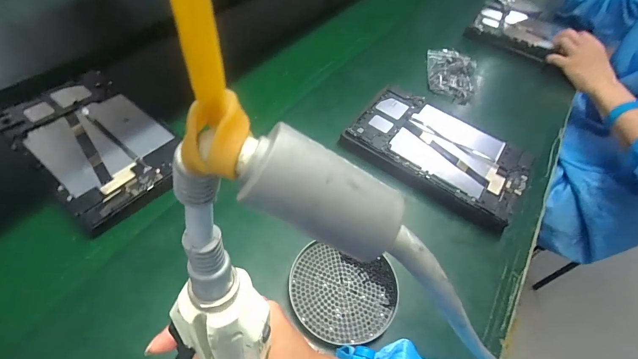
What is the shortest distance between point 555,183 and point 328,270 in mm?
563

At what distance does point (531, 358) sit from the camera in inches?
40.29

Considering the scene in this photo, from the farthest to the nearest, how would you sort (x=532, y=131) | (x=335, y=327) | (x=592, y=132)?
(x=592, y=132), (x=532, y=131), (x=335, y=327)

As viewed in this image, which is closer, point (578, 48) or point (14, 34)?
point (578, 48)

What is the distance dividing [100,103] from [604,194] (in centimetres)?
86.5

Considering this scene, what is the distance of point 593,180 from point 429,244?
0.41 m

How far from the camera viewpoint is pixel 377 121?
47.8cm

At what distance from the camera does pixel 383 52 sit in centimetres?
63.7

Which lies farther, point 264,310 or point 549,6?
point 549,6

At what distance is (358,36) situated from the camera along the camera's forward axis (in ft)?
2.20

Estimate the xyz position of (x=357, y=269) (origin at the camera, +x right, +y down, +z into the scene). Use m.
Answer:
(0.043, 0.101, 0.358)

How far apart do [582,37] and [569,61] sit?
4.5cm

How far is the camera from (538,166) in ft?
1.61

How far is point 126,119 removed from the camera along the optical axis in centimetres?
43.5

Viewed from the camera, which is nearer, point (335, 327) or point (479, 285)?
point (335, 327)

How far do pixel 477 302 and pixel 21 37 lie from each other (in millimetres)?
1032

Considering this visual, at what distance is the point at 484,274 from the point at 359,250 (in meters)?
0.15

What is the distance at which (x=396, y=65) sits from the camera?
0.61 m

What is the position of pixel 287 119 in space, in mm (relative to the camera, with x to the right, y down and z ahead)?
(-50, -95, 505)

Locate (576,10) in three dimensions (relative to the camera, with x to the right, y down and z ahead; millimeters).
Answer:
(588, -386, 730)

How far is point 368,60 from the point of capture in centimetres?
61.5

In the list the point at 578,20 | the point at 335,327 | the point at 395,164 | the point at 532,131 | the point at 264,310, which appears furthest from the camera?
the point at 578,20

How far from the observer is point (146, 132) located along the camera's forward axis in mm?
431
